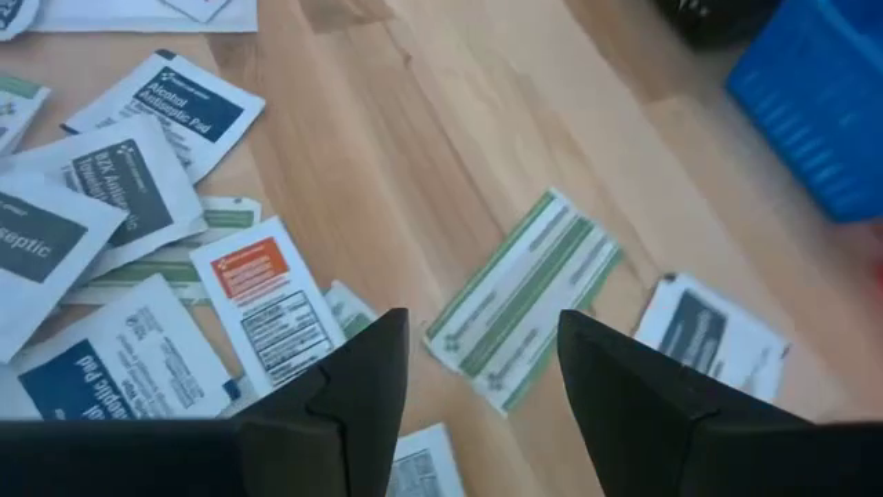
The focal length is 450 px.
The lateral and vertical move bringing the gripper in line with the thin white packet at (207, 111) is 10.1cm to the left and 4.5cm up.
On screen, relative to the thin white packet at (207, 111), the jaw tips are lower.
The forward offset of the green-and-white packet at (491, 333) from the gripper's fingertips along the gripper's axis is 4.3cm.
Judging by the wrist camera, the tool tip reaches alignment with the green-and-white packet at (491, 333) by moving down.
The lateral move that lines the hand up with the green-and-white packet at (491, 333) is 0.7cm to the right.
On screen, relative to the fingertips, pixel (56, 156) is higher.
